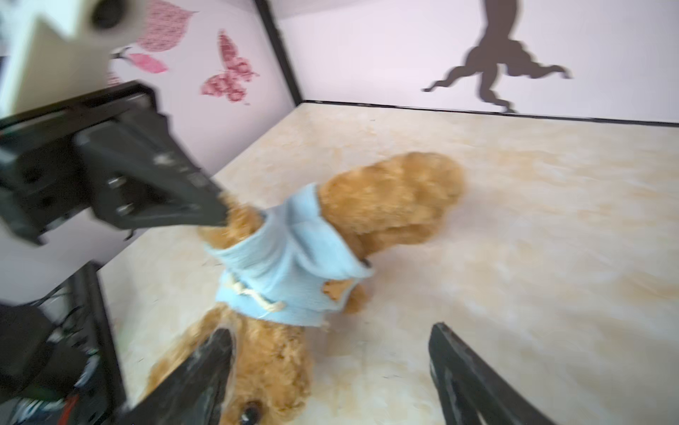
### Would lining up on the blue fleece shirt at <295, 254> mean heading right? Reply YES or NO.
NO

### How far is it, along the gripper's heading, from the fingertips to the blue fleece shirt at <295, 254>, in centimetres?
8.6 cm

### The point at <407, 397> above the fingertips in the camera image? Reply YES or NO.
NO

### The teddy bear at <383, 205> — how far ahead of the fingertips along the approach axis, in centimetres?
11.8 cm

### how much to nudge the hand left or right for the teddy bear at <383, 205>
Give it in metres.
0.048 m to the right

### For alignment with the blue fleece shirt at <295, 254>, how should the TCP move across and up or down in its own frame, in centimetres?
2.4 cm to the left; 3.0 cm down

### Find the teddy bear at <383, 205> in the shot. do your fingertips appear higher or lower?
lower

